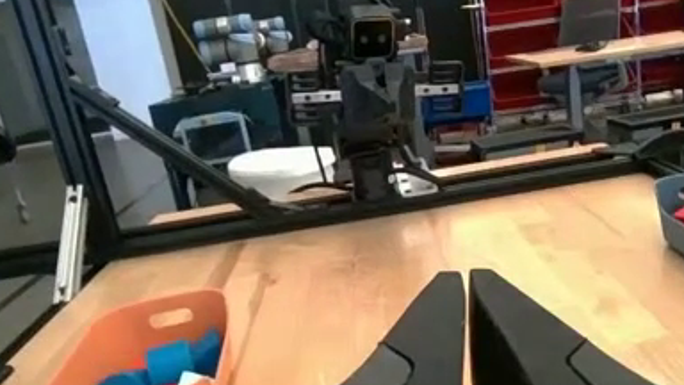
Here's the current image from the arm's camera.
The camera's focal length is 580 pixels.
Straight-line distance, the spot at pixel (177,111) to the spot at pixel (513,61)? Report lengths in cm. No need to be exact. Say it as you would aloud.
one hundred eighty-five centimetres
What is the depth value of the spot at pixel (134,177)? Report lengths in cm. No need to be exact. Say it as you would aloud.
three hundred seventy centimetres
The spot at pixel (40,221): how much farther than the spot at pixel (266,220)? Report lengths in cm. No need to be exact. Say it as you would aloud.
three hundred two centimetres
Tell me the distance between the camera and the spot at pixel (29,6). Report lengths in cm. No need to be exact. Say it as you would aloud.
seventy-one centimetres
The spot at pixel (513,61) — depth? Report lengths in cm. No need to be exact. Say it as you would aloud.
three hundred twenty-five centimetres
From the camera's point of view, which is nearer: the spot at pixel (177,111) or the spot at pixel (118,32)?
the spot at pixel (177,111)
